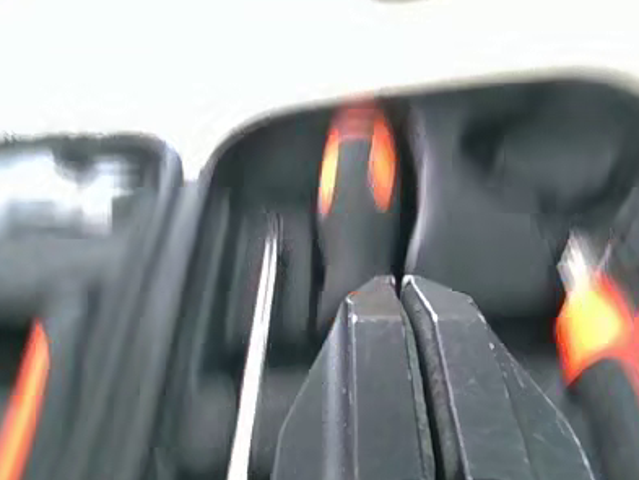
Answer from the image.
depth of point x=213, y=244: 18 centimetres.
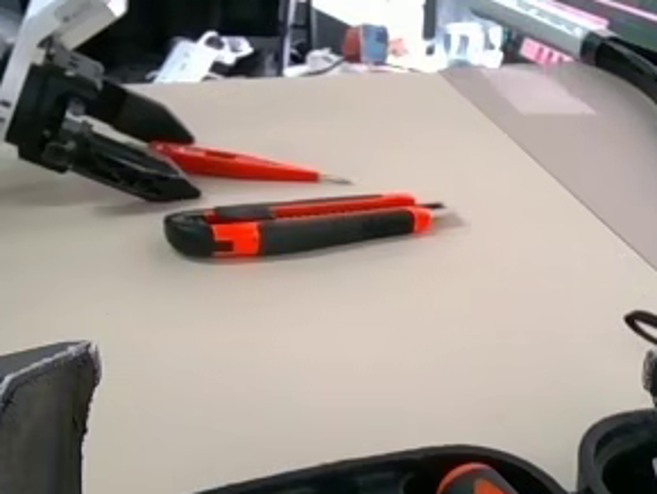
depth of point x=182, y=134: 56 centimetres.
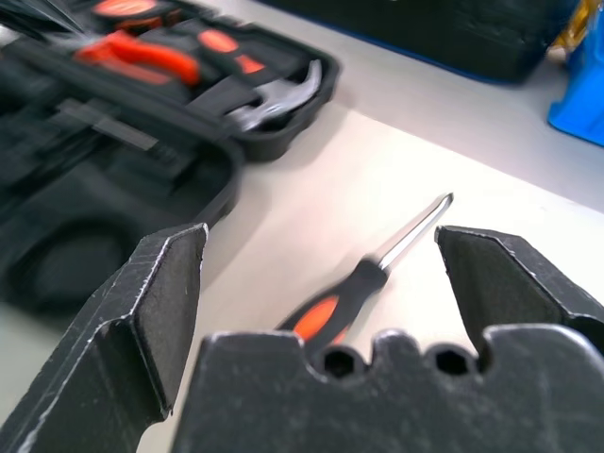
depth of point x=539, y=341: 5 centimetres.
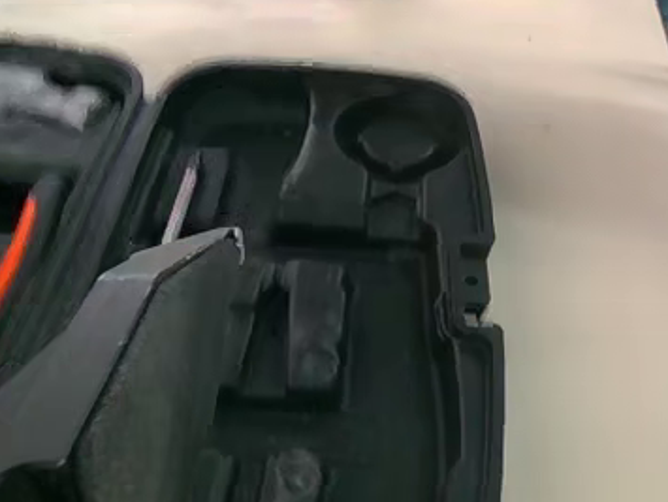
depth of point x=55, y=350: 7 centimetres.
